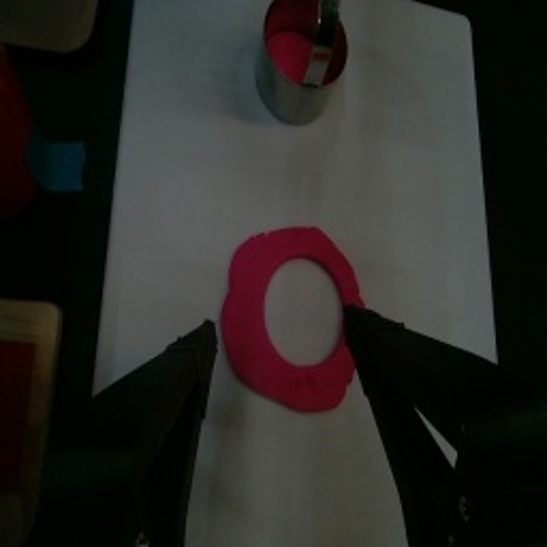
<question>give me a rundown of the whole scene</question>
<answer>A white board lies on a dark surface, with a flat pink ring of dough-like material between two black gripper fingers. A metal cylinder with a handle stands near the top of the board with more pink material inside it. The lighting is dim, and parts of a few other items, including something with a blue tab, show along the left side.</answer>
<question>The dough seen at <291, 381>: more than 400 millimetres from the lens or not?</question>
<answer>nope</answer>
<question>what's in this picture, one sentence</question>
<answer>Two black gripper fingers are positioned around a flattened pink piece with an oval hole cut out, on a white board with a metal cutter behind it.</answer>
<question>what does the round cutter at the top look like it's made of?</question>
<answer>Shiny metal</answer>
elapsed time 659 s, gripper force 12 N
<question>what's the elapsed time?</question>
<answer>659 s</answer>
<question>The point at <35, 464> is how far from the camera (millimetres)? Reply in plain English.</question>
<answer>About 185 millimetres.</answer>
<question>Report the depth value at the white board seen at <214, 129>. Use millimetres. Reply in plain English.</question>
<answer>The depth is 252 millimetres.</answer>
